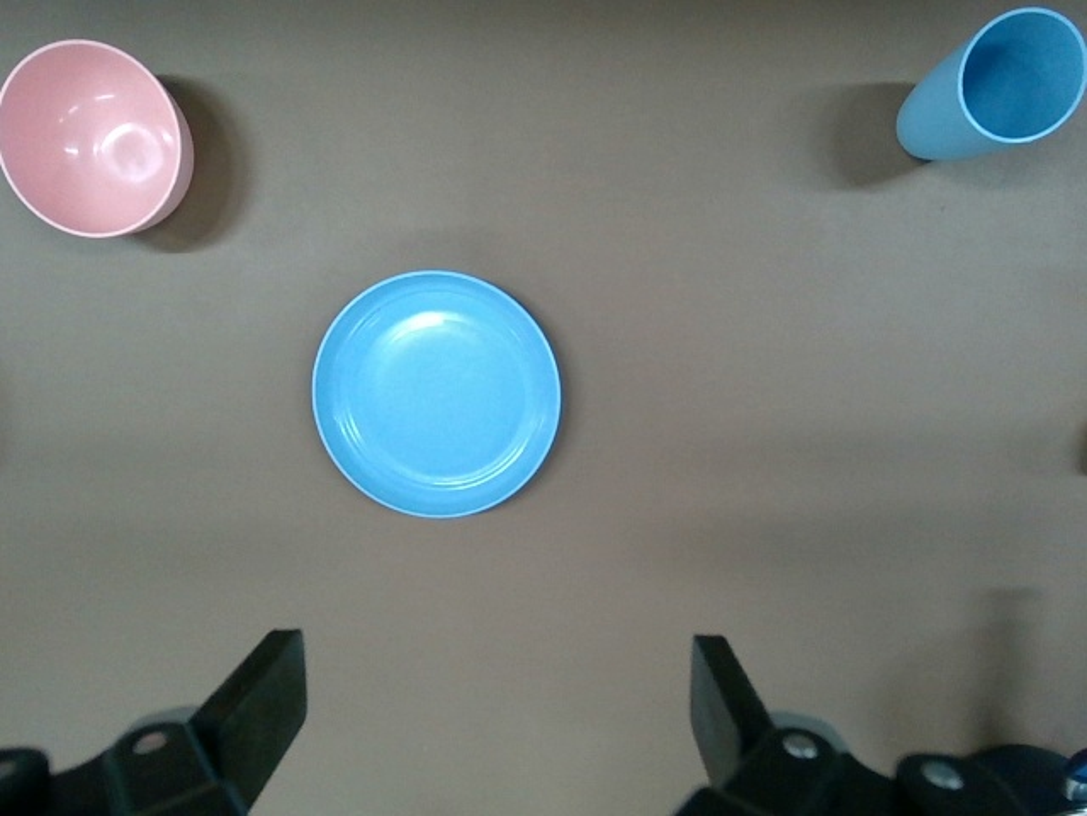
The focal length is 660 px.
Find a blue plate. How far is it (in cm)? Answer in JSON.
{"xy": [435, 374], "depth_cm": 53.5}
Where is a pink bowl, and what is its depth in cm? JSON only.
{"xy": [95, 140], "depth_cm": 50.4}
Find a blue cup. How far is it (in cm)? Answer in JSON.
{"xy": [1006, 89], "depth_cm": 46.3}
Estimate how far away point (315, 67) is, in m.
0.508
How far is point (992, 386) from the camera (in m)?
0.529
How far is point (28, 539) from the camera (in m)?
0.571
